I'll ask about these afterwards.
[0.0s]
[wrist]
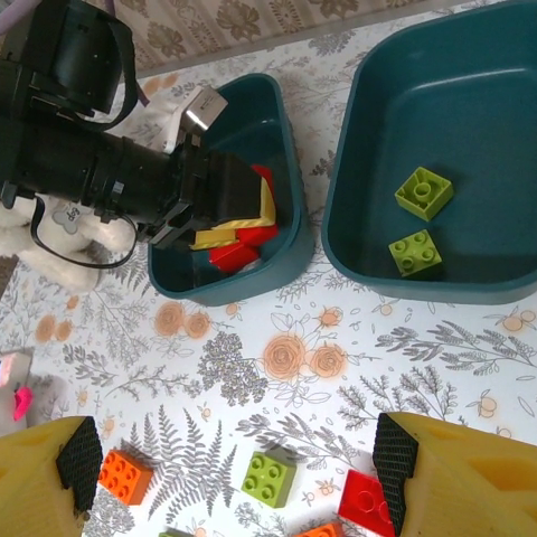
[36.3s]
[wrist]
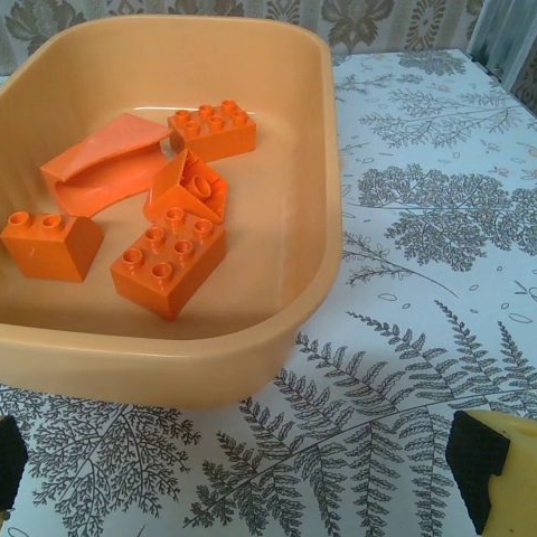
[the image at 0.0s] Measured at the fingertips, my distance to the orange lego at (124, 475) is 14.4 inches.
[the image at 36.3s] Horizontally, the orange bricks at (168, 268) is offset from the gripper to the left.
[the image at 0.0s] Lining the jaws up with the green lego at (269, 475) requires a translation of 1.1 inches to the right and 8.5 inches down.
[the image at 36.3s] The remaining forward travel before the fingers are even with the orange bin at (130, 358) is 1.1 inches.
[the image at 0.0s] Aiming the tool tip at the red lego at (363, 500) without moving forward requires 3.5 inches to the right and 7.8 inches down.
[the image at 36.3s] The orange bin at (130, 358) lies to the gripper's left.
